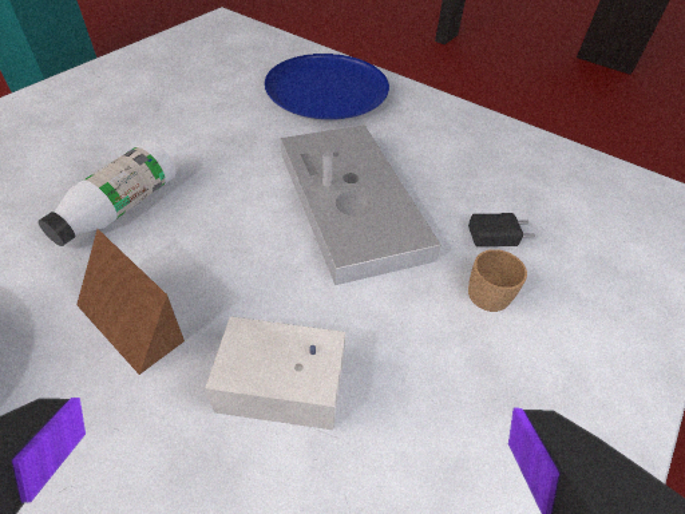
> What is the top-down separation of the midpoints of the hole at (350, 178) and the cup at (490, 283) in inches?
7.2 inches.
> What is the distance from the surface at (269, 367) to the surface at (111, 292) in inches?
5.9 inches.
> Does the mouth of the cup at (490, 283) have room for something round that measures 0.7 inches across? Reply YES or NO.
YES.
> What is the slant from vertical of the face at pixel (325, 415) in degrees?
0°.
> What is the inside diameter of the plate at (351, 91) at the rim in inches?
6.6 inches.
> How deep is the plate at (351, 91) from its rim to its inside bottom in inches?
0.4 inches.
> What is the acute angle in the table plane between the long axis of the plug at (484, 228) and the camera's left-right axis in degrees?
4°.
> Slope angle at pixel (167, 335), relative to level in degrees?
90°.
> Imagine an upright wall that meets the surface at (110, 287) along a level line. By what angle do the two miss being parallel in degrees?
34°.
